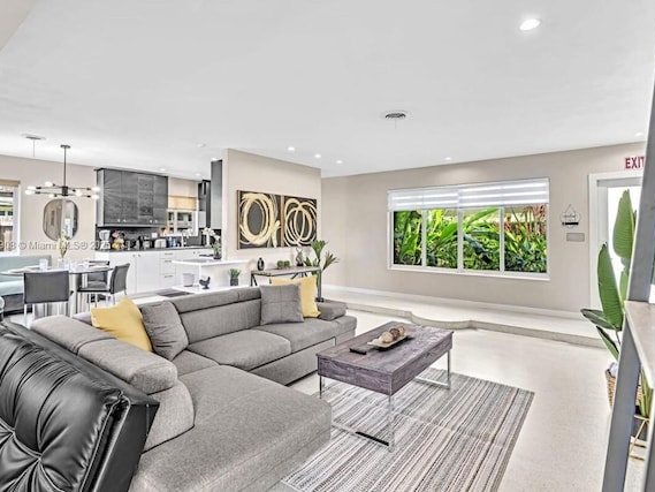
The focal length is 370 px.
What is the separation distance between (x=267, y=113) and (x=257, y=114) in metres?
0.12

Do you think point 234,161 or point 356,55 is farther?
point 234,161

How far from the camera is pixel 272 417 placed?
191 cm

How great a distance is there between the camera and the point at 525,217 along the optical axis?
20.0 feet

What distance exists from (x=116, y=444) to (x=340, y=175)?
7.30 m

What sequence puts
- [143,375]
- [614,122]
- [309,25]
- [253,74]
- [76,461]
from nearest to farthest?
[76,461] < [143,375] < [309,25] < [253,74] < [614,122]

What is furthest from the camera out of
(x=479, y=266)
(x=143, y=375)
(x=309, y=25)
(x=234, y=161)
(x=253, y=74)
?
(x=479, y=266)

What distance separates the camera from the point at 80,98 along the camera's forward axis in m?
3.53

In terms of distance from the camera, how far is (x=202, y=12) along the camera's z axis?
2.16 m

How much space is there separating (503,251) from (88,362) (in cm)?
612

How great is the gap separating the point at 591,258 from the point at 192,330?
214 inches

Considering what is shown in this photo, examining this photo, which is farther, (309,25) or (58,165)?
(58,165)

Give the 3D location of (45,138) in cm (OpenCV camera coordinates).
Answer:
(-381, -145, 509)

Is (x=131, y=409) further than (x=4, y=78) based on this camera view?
No

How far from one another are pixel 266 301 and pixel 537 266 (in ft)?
14.9

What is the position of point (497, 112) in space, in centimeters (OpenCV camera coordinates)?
(177, -139, 387)

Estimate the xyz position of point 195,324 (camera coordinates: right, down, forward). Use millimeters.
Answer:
(-1154, 683, 3277)

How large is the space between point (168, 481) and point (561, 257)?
5.97 metres

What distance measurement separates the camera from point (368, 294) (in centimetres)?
774

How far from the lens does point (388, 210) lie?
299 inches

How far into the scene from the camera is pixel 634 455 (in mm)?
2202

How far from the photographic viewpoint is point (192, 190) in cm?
921

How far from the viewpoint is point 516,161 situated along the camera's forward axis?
6.04 meters
